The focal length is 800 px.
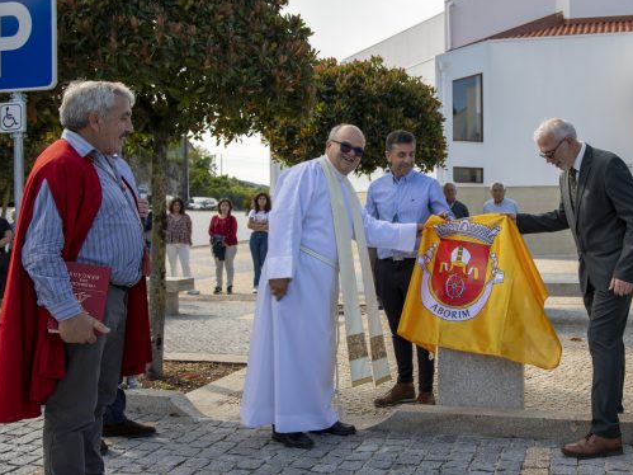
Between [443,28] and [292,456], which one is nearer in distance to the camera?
[292,456]

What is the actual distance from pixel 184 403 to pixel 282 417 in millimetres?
1114

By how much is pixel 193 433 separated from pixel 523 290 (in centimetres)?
233

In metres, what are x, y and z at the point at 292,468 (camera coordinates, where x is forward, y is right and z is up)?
(4.45, -0.13, -1.29)

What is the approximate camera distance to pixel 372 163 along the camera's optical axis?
14.1 meters

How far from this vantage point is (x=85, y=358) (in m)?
3.38

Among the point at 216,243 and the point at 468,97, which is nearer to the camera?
the point at 216,243

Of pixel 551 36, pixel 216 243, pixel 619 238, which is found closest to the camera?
pixel 619 238

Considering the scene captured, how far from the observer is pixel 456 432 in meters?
5.00

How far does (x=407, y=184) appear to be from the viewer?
6.06 metres

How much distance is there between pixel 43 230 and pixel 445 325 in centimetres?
289

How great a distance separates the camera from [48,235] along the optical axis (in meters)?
3.21

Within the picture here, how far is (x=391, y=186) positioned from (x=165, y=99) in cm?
211

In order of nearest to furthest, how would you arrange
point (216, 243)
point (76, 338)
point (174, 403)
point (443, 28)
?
point (76, 338) < point (174, 403) < point (216, 243) < point (443, 28)

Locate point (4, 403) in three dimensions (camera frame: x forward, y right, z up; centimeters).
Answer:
(324, -125, -66)

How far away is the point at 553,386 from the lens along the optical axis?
21.1 feet

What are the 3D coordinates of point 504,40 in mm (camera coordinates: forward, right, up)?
(27679, 6582, 6918)

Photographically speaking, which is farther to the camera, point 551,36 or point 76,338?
point 551,36

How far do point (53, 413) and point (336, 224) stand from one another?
2297mm

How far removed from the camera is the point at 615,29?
94.9 ft

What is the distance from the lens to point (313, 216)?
201 inches

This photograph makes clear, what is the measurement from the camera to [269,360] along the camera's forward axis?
5.04 m

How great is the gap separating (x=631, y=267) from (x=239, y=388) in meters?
3.38
